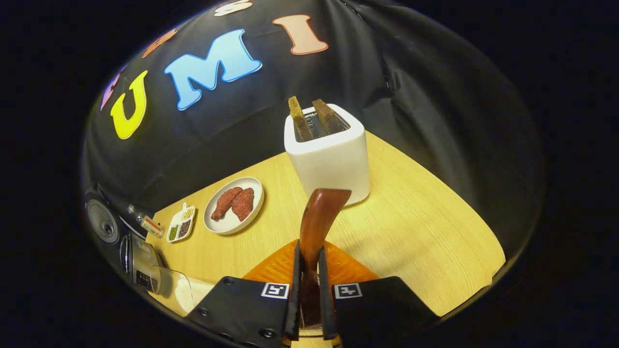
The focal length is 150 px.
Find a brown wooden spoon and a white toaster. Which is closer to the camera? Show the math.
Brown wooden spoon: pixel (317, 220), depth ≈ 10.4 cm
White toaster: pixel (329, 154), depth ≈ 19.7 cm
Depths: 10.4 < 19.7
Closer to the camera: brown wooden spoon
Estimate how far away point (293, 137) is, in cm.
22.1
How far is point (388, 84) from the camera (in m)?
0.528
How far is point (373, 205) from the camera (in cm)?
27.2
